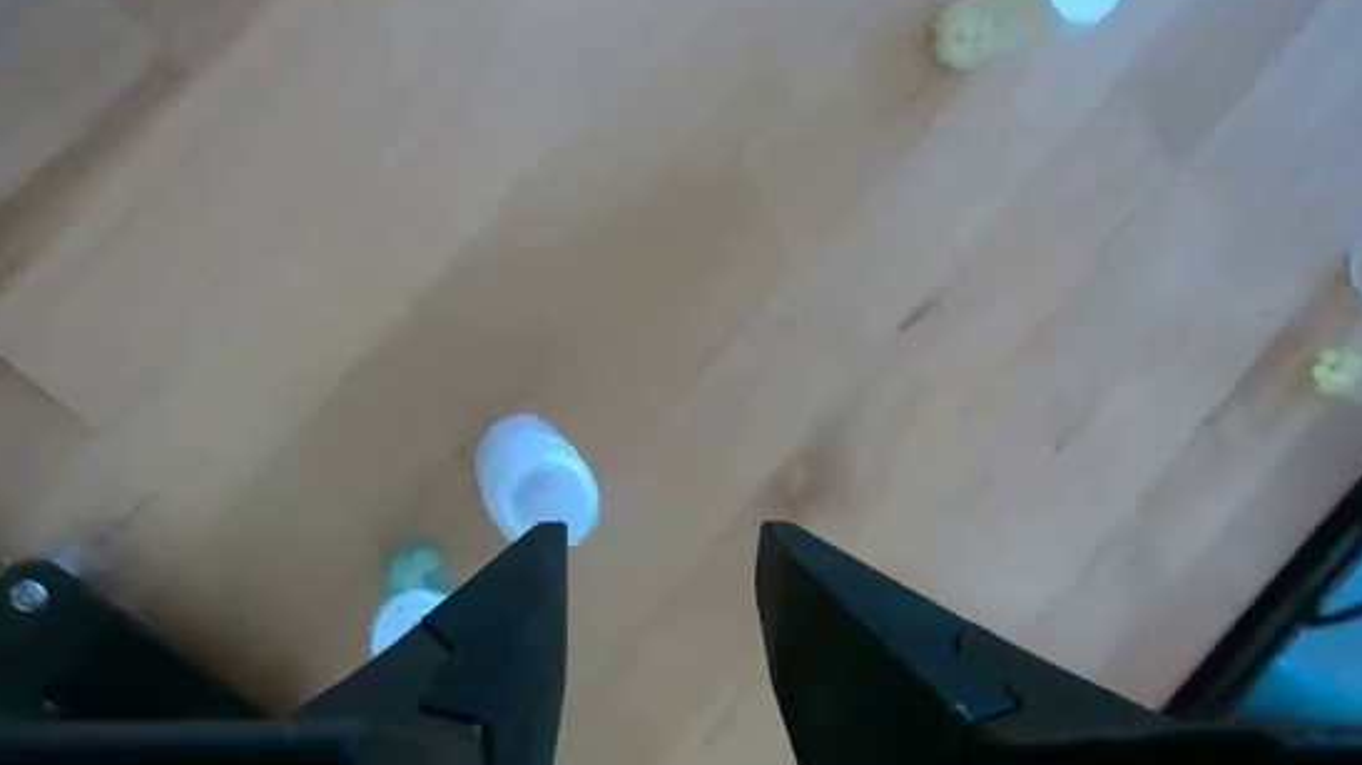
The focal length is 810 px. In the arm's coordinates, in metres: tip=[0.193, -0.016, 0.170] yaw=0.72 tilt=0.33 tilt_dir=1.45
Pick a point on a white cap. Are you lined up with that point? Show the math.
White cap: pixel (536, 477)
Spot straight below the gripper: (487, 411)
Error right in the picture: about 0.007 m
Error up in the picture: about -0.014 m
Picture right, in the arm's axes = (cos(yaw), sin(yaw)) = (cos(0.72), sin(0.72)) = (0.752, 0.659)
Picture up, in the arm's axes = (-sin(yaw), cos(yaw)) = (-0.659, 0.752)
Move = error right * picture right + error up * picture up = 0.007 * (0.752, 0.659) + (-0.014) * (-0.659, 0.752) = (0.014, -0.006) m
Goal = tip + move = (0.193, -0.016) + (0.014, -0.006) = (0.207, -0.022) m
Length of the move = sqrt(0.014^2 + (-0.006)^2) = 0.015 m
Lined up (within 0.02 m)? 0.015 < 0.02, so yes
